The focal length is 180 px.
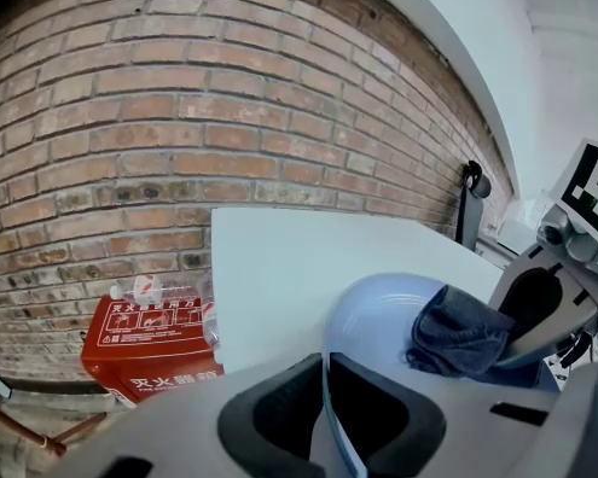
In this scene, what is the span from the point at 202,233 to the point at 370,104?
576 millimetres

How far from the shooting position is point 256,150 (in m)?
0.411

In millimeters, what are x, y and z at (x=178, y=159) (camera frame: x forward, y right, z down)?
(353, -257, -172)

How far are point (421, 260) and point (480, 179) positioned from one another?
2.840 feet

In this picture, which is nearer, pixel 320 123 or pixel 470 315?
pixel 470 315

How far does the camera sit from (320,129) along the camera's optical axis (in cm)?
44.4

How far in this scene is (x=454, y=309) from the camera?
0.112m

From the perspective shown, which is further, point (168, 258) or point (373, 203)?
point (373, 203)

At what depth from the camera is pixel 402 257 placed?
1.072 feet

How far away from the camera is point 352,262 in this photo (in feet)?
0.907

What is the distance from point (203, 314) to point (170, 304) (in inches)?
5.02

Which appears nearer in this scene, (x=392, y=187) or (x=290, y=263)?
(x=290, y=263)

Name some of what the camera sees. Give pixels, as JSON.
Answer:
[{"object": "brick wall", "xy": [179, 114]}]

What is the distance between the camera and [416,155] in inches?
23.67

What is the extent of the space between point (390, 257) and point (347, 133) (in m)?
0.370

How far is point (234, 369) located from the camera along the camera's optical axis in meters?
0.117

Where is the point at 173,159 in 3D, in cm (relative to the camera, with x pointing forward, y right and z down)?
(34.8, -26.6, -17.2)

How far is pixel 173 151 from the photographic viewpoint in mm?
342
